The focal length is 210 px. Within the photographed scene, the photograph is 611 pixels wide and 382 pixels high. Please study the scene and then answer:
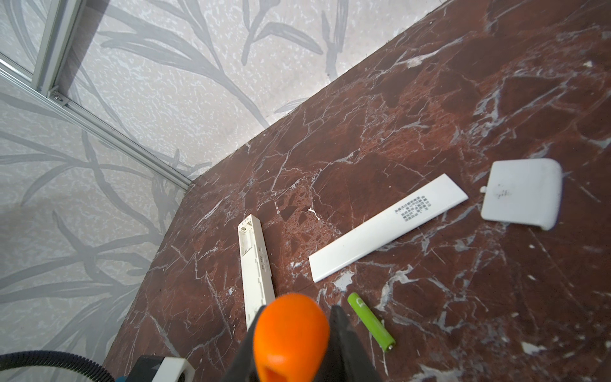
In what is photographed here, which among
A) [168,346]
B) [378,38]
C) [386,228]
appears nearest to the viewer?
[386,228]

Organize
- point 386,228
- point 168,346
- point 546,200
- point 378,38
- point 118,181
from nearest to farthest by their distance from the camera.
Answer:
point 546,200 → point 386,228 → point 168,346 → point 378,38 → point 118,181

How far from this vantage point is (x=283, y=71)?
0.470 meters

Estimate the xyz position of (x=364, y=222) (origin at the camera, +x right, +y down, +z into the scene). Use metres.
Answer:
(0.067, 0.028, 0.215)

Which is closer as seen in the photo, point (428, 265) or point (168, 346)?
point (428, 265)

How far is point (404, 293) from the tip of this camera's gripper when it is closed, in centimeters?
11.2

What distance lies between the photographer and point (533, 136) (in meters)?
0.164

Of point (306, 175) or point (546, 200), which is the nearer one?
point (546, 200)

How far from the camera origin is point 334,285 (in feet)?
0.674

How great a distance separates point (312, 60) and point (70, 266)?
0.700 meters

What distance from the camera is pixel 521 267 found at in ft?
0.438

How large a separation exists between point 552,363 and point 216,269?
357 millimetres

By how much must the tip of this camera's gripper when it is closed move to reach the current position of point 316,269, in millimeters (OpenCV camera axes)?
(20, 24, 129)

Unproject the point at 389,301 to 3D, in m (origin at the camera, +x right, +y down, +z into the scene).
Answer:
(0.072, 0.081, 0.170)

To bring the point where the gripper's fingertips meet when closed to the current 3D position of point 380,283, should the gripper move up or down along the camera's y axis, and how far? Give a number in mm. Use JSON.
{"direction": "down", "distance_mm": 21}

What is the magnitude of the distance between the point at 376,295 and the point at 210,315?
235 mm

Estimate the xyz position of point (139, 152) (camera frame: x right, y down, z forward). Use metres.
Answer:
(-0.488, -0.118, 0.666)

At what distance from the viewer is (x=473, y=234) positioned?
0.515 ft

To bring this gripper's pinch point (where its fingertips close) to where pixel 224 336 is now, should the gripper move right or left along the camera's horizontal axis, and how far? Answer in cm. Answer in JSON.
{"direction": "left", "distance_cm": 8.8}

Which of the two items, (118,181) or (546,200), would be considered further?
(118,181)

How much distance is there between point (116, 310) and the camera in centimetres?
53.7

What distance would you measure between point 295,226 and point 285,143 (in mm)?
195

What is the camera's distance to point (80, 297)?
496mm

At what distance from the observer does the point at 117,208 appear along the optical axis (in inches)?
23.70

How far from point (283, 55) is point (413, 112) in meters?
0.312

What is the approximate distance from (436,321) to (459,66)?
10.05 inches

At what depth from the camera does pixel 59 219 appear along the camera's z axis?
0.508m
